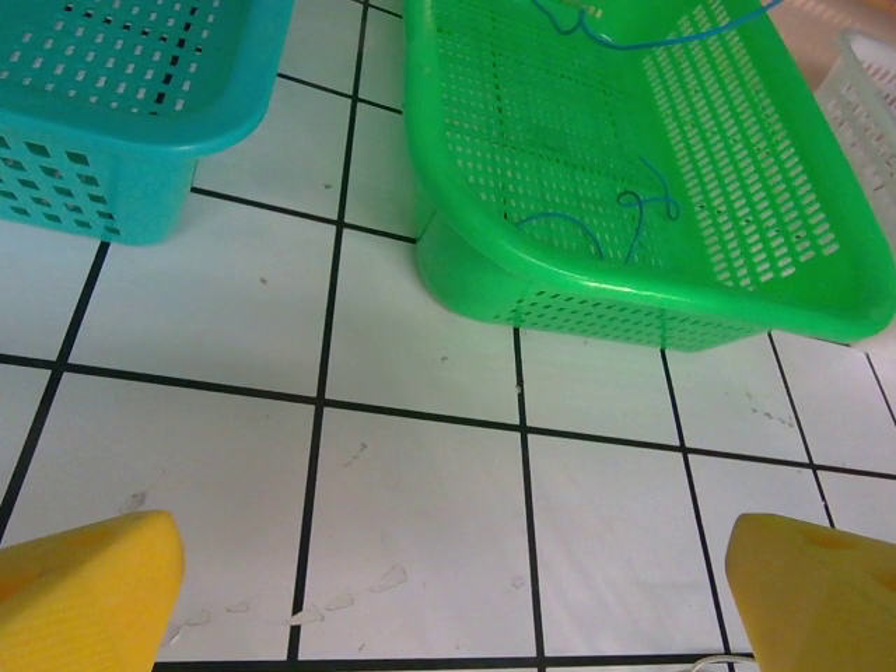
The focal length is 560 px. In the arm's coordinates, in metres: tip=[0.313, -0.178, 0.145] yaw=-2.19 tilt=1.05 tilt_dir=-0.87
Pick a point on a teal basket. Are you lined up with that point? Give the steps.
Teal basket: pixel (122, 90)
Where the gripper would land if lowered vertically: (306, 607)
Error right in the picture ≈ -0.124 m
Error up in the picture ≈ 0.232 m
Picture right, in the arm's axes = (cos(yaw), sin(yaw)) = (cos(-2.19), sin(-2.19)) = (-0.580, -0.814)
Picture up, in the arm's axes = (-sin(yaw), cos(yaw)) = (0.814, -0.580)
Move = error right · picture right + error up · picture up = -0.124 · (-0.580, -0.814) + 0.232 · (0.814, -0.580) = (0.261, -0.034) m
New position = tip + move = (0.313, -0.178) + (0.261, -0.034) = (0.574, -0.212) m
Distance to move = √(0.261² + (-0.034)²) = 0.263 m
Lined up (within 0.02 m)? 0.263 ≥ 0.02, so no
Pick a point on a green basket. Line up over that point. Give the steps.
Green basket: pixel (534, 119)
Where the gripper would land if lowered vertically: (306, 607)
Error right in the picture ≈ 0.115 m
Error up in the picture ≈ 0.312 m
Picture right, in the arm's axes = (cos(yaw), sin(yaw)) = (cos(-2.19), sin(-2.19)) = (-0.580, -0.814)
Picture up, in the arm's axes = (-sin(yaw), cos(yaw)) = (0.814, -0.580)
Move = error right · picture right + error up · picture up = 0.115 · (-0.580, -0.814) + 0.312 · (0.814, -0.580) = (0.187, -0.275) m
New position = tip + move = (0.313, -0.178) + (0.187, -0.275) = (0.500, -0.453) m
Distance to move = √(0.187² + (-0.275)²) = 0.333 m
Lined up already (within 0.02 m)? 0.333 ≥ 0.02, so no
